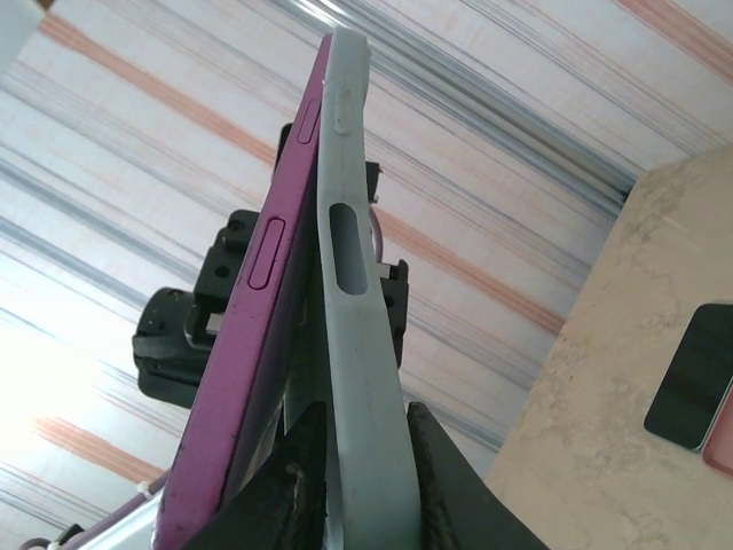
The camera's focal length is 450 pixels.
Query: Which is the more distant of pixel (343, 331) and pixel (47, 91)? Answer in a sentence.
Result: I'd go with pixel (47, 91).
Query: Which is the more distant of pixel (706, 524) and pixel (616, 447)? Answer in a sentence.
Result: I'd go with pixel (616, 447).
Query: Which is the more distant of pixel (654, 76) and pixel (594, 178)? Answer in a sentence.
Result: I'd go with pixel (594, 178).
